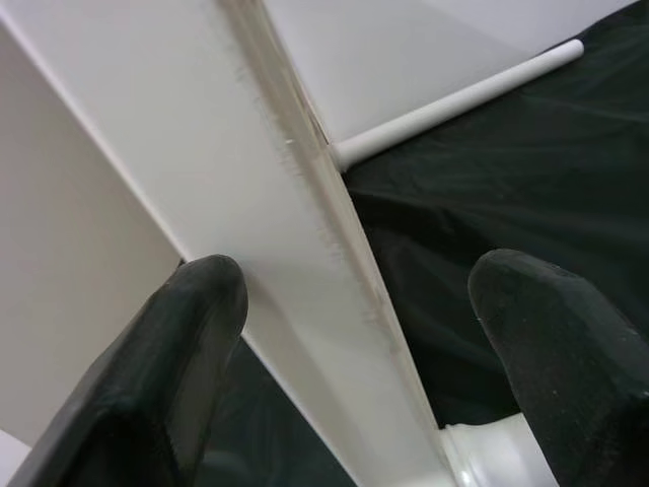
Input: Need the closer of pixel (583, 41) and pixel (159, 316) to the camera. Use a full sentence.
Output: Comparing pixel (583, 41) and pixel (159, 316), the smaller distance from the camera belongs to pixel (159, 316).
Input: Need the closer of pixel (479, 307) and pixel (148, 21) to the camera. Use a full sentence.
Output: Comparing pixel (479, 307) and pixel (148, 21), the smaller distance from the camera belongs to pixel (148, 21).
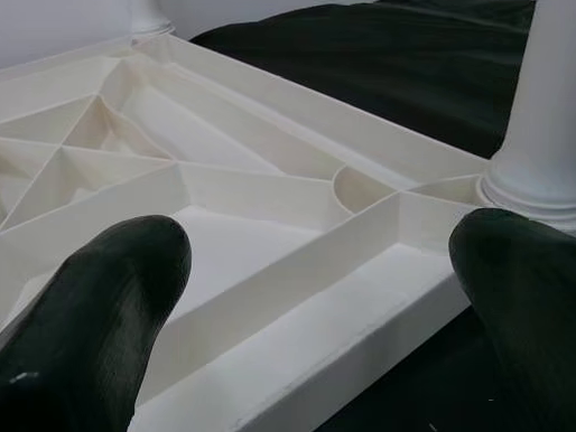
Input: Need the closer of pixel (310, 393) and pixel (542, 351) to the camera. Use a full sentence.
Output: Comparing pixel (310, 393) and pixel (542, 351), the smaller distance from the camera belongs to pixel (542, 351).
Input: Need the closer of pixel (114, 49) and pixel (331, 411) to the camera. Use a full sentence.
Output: Comparing pixel (114, 49) and pixel (331, 411), the smaller distance from the camera belongs to pixel (331, 411).
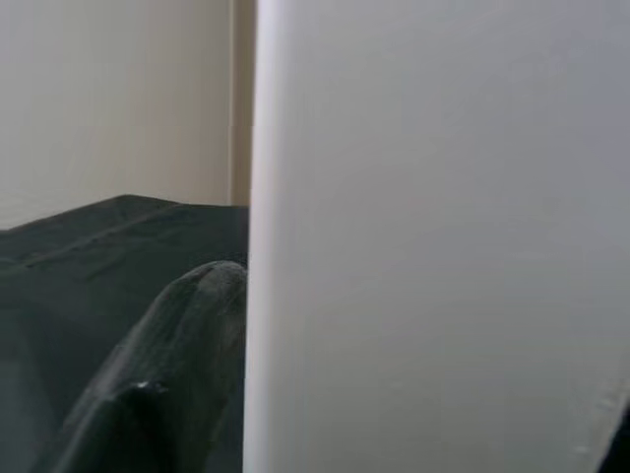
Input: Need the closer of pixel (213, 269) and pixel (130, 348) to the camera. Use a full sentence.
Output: Comparing pixel (213, 269) and pixel (130, 348), the smaller distance from the camera belongs to pixel (130, 348).
